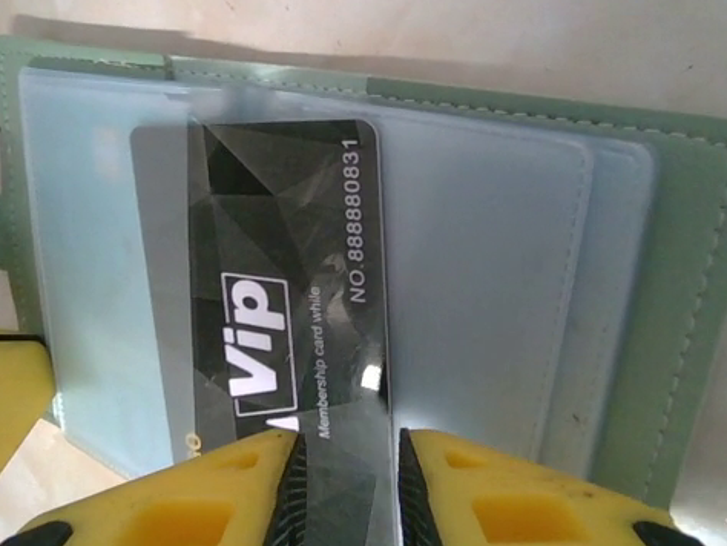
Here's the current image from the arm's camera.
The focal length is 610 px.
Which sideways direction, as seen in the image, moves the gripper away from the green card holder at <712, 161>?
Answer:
left
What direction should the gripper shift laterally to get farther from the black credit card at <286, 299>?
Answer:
right
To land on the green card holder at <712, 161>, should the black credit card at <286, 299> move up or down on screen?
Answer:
up
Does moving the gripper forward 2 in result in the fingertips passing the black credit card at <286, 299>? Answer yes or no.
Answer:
yes
